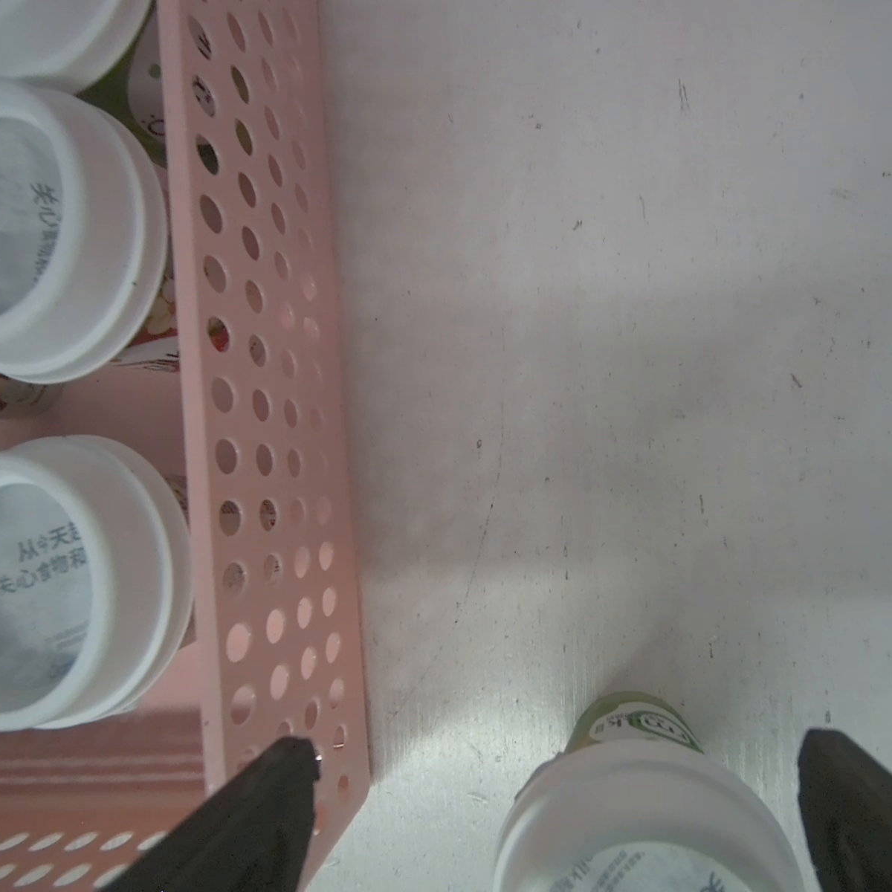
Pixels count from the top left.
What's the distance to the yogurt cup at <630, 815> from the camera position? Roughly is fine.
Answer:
approximately 0.10 m
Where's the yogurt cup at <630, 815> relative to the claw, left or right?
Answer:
right
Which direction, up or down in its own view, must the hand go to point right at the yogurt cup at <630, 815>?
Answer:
down
